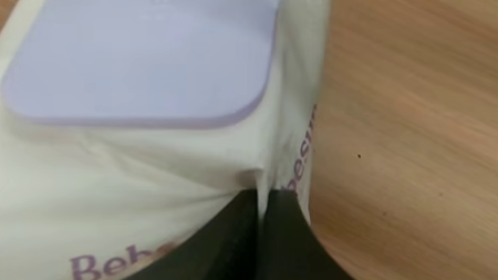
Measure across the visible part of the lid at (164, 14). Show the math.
Real size ~ 7.1 cm
Edge pixels: (40, 11), (275, 18)
Apparent size = sqrt((275 - 40)**2 + (18 - 11)**2) = 235 px
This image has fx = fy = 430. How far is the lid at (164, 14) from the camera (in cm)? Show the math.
Depth = focal length * real size / apparent size = 430 * 7.1 / 235 = 13.0 cm
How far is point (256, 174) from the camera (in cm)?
11.0
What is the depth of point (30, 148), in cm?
11.0
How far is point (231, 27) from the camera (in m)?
0.125
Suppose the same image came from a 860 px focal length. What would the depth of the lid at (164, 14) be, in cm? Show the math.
Depth = focal length * real size / apparent size = 860 * 7.1 / 235 = 26.0 cm
